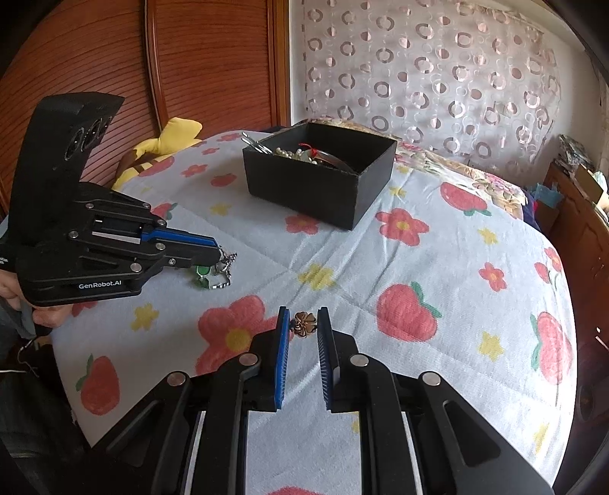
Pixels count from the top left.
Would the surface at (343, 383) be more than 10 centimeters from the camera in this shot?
no
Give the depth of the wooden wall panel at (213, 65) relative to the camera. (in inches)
~27.9 inches
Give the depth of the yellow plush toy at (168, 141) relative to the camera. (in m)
~0.572 meters
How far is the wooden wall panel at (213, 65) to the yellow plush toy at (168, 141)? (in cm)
~49.8 centimeters
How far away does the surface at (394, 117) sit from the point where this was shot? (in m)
~1.627 meters
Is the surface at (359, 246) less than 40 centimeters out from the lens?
yes
